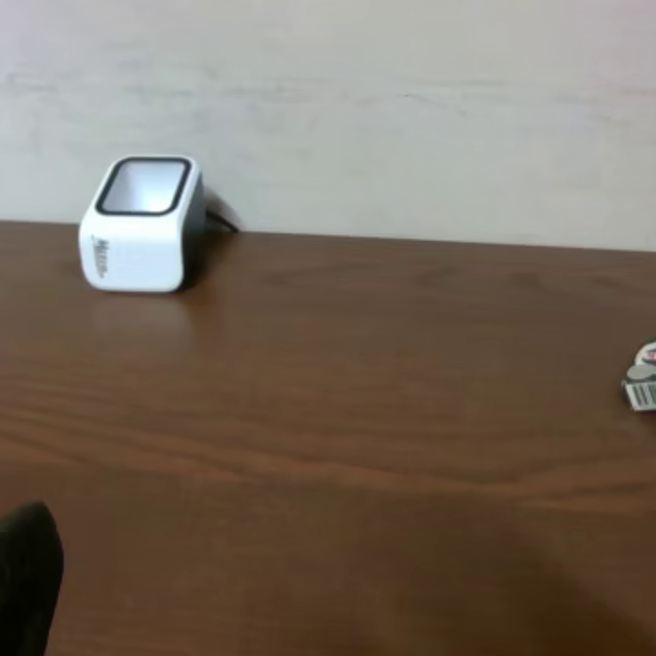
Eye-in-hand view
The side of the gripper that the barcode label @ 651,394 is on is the right.
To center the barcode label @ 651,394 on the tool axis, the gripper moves 19 cm right and 12 cm down.
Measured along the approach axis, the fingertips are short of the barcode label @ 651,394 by 24 cm.
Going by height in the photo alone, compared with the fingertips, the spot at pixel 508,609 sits lower.
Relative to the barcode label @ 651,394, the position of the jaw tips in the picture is lower.
